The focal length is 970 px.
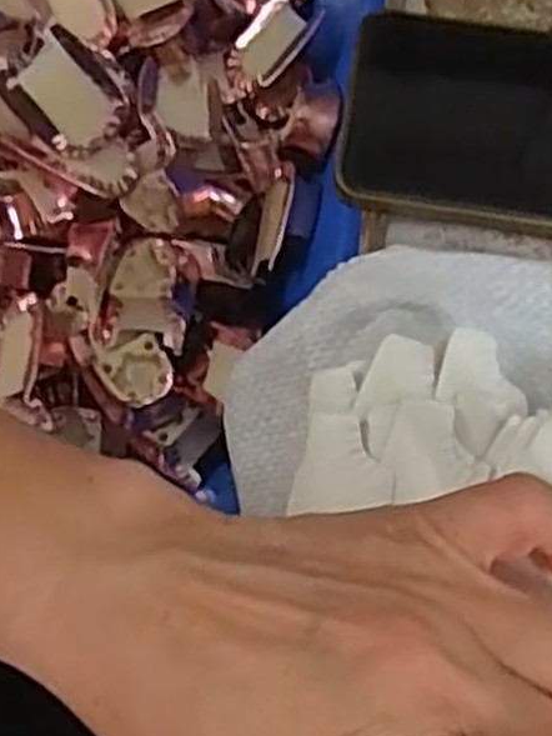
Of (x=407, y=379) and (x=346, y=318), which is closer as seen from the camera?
(x=407, y=379)

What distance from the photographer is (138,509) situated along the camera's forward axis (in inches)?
8.56

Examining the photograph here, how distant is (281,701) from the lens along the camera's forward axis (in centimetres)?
18.4

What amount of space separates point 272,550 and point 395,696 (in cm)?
4.6

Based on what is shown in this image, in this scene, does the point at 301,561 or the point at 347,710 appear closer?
the point at 347,710

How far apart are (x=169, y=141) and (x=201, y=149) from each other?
30 millimetres

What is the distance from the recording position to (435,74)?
0.347 meters

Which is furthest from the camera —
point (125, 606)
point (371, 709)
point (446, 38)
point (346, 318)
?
point (446, 38)

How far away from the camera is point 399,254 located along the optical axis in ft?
1.034

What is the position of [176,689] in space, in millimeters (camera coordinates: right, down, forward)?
(-20, 65, 194)

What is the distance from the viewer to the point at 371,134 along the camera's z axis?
1.173 feet

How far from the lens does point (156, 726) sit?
0.193 m

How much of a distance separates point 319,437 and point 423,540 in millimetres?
64

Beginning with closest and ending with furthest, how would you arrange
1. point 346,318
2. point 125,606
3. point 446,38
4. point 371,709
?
point 371,709
point 125,606
point 346,318
point 446,38

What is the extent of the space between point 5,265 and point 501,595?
330mm

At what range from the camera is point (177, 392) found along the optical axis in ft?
1.499

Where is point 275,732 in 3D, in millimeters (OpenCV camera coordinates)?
(0, 69, 182)

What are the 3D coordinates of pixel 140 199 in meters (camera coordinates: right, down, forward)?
(-0.063, -0.078, 0.462)

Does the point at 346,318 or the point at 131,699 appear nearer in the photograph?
the point at 131,699

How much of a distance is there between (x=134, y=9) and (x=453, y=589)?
411mm

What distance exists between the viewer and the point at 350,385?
10.67 inches

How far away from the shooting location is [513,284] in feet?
0.999
